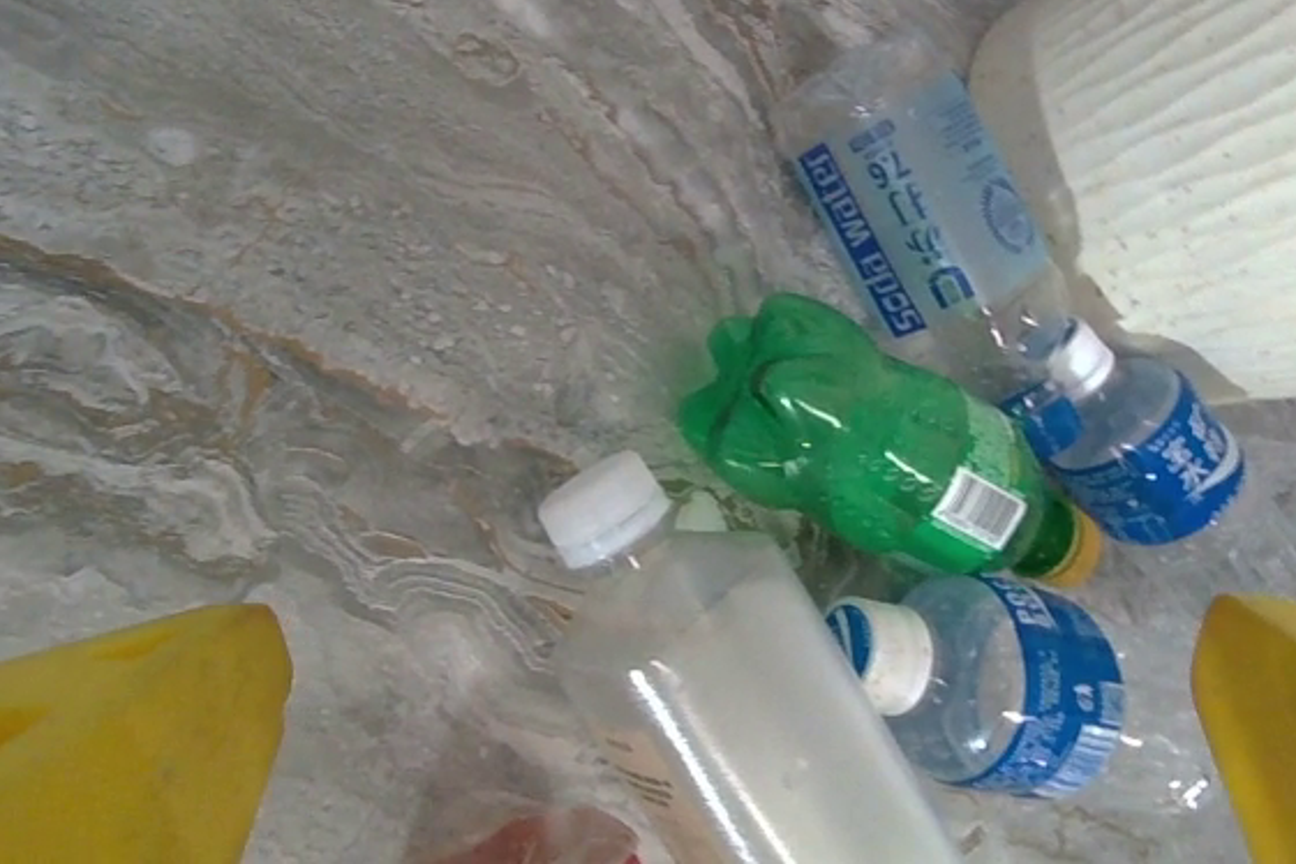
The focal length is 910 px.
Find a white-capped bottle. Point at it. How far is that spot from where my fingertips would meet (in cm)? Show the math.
Where the fingertips would meet: at (735, 652), depth ≈ 9.3 cm
White-capped bottle: at (708, 680), depth ≈ 20.7 cm
Forward = object depth − fingertip depth = 20.7 − 9.3 = 11.4 cm
Right of the fingertips ≈ -0.5 cm
Down from the fingertips ≈ 4.9 cm
Total distance = √(forward² + right² + down²) = √(11.4² + (-0.5)² + 4.9²) = 12.4 cm
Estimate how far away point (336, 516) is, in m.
0.224
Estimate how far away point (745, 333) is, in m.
0.273
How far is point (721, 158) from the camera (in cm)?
32.6
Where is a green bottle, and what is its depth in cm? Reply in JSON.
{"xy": [821, 426], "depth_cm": 24.9}
